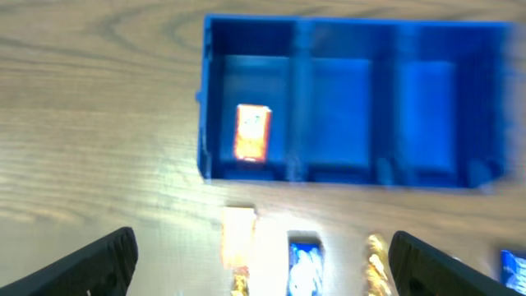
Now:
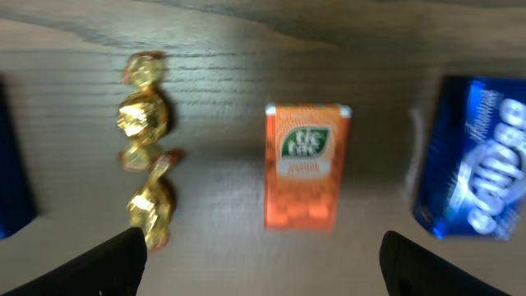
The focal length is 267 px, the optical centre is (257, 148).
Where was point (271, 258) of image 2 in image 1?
out of view
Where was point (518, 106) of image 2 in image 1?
out of view
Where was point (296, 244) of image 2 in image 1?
out of view
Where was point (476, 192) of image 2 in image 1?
out of view
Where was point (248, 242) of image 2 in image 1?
out of view
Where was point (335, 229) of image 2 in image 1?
out of view
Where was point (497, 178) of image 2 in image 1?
out of view
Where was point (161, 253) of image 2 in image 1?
out of view
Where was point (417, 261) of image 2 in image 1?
on the gripper
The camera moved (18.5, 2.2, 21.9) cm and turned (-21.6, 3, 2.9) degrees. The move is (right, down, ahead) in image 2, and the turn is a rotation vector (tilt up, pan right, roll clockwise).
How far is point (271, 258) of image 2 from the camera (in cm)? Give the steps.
Same point in image 1: out of view, so can't triangulate
Estimated depth ≈ 15.9 cm
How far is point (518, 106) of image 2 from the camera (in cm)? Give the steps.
Same point in image 1: out of view, so can't triangulate
Estimated depth ≈ 10.7 cm
